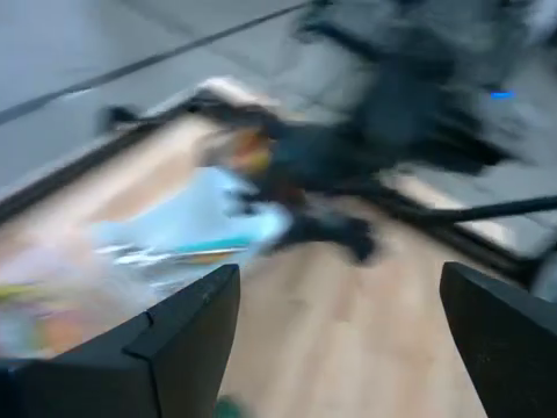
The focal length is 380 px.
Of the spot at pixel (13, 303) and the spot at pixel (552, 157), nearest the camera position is the spot at pixel (13, 303).
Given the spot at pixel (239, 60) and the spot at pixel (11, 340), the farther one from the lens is the spot at pixel (239, 60).
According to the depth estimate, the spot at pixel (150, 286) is 44.3 cm from the camera.
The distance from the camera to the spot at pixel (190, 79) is 266.3 cm.
